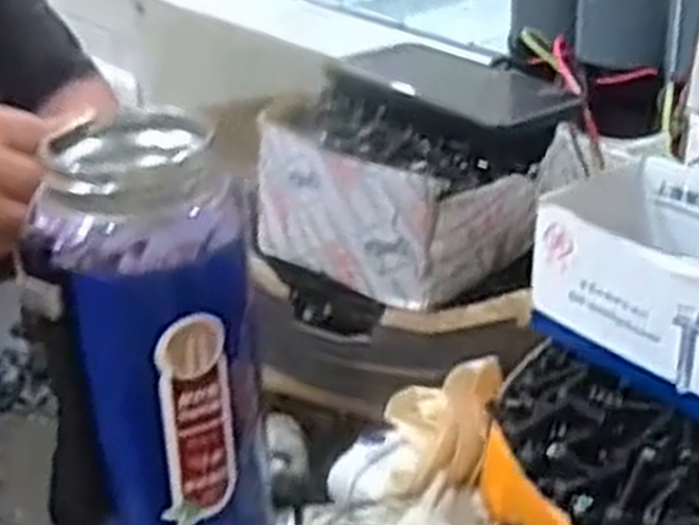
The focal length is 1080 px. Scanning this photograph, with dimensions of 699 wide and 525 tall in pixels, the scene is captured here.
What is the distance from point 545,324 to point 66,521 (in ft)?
0.749

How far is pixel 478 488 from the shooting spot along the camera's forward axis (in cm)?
51.6

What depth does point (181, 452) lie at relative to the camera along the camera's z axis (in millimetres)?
418

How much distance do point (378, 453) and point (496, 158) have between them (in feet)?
0.561

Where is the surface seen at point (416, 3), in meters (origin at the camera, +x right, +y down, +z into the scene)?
(0.073, -0.282, 1.157)

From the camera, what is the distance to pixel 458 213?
0.561 meters

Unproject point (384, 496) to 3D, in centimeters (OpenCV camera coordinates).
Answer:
(1.8, 11.0, 51.6)

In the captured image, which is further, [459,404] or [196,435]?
[459,404]

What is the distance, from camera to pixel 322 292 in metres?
0.609

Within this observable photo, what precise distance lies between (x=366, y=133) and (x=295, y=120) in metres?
0.060

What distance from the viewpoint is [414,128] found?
60.2cm

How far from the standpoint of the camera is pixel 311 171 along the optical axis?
1.932 ft

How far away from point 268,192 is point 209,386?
0.759 feet

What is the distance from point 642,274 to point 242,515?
0.197 m

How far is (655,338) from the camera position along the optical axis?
0.454 metres

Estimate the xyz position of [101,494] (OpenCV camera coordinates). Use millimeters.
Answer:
(-93, 87, 427)

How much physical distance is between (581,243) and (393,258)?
0.433 feet

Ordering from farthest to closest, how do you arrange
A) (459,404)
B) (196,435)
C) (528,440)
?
(459,404) > (528,440) > (196,435)

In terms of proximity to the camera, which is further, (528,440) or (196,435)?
(528,440)

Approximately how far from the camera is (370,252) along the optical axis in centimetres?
58.3

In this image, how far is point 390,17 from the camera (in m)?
1.122

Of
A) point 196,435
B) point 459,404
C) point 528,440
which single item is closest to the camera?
point 196,435
